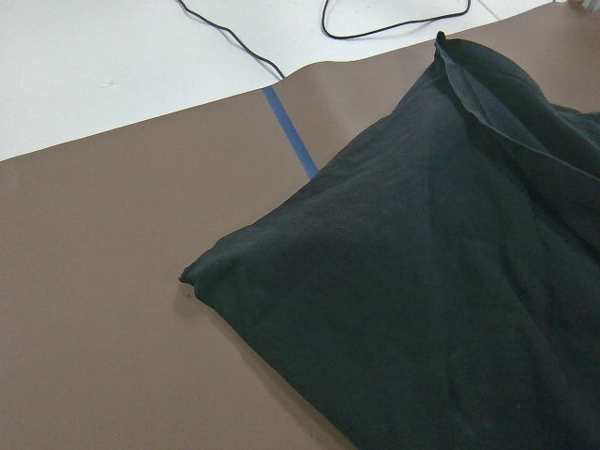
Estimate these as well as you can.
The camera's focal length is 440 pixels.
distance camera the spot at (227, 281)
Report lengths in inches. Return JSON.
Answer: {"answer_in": 12.0}
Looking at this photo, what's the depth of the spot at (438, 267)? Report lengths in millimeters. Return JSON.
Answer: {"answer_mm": 319}
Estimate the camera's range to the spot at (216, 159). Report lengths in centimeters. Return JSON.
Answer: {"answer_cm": 37.5}
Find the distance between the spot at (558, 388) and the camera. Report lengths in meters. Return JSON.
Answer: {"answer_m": 0.274}
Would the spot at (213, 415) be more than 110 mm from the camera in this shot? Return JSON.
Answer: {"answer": true}
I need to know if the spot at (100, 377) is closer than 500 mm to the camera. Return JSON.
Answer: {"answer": true}
